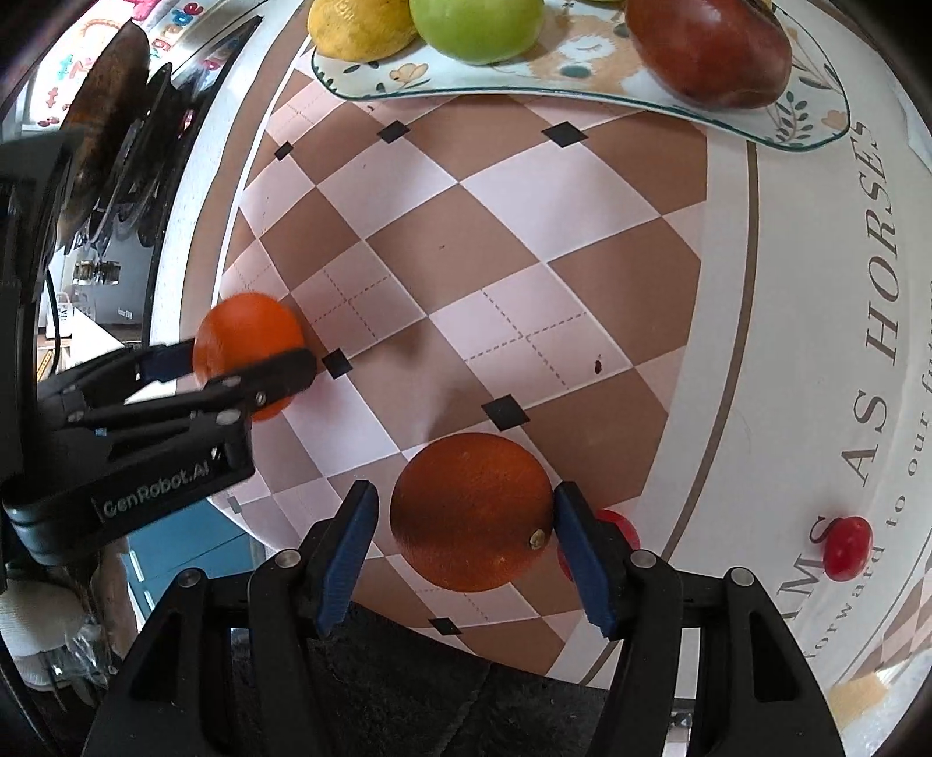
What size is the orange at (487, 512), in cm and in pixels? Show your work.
Physical span ≈ 5.3 cm
Opposite edges: (389, 512), (552, 512)
Apparent span = 552 - 389 = 163 px
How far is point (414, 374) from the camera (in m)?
0.15
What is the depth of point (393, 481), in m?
0.16
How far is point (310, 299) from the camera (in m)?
0.17
